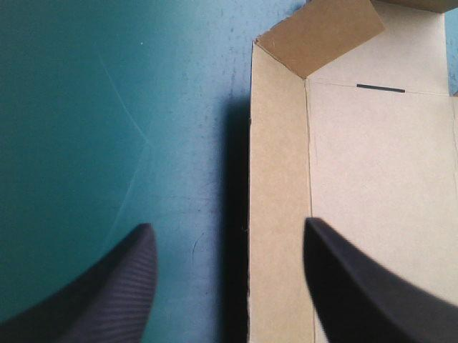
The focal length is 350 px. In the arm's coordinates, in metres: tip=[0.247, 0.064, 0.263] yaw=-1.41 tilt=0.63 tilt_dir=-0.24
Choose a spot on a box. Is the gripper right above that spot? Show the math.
Box: pixel (353, 149)
Where the gripper would land: (168, 237)
Offset right in the image ≈ 0.189 m
Offset up in the image ≈ 0.082 m
Image right, in the arm's axes = (cos(yaw), sin(yaw)) = (cos(-1.41), sin(-1.41)) = (0.160, -0.987)
Image up, in the arm's axes = (-sin(yaw), cos(yaw)) = (0.987, 0.160)
Move = offset right · image right + offset up · image up = 0.189 · (0.160, -0.987) + 0.082 · (0.987, 0.160) = (0.111, -0.173) m
Goal = tip + move = (0.247, 0.064) + (0.111, -0.173) = (0.358, -0.109) m
Distance to move = √(0.111² + (-0.173)²) = 0.206 m
Lined up (within 0.02 m)? 0.206 ≥ 0.02, so no
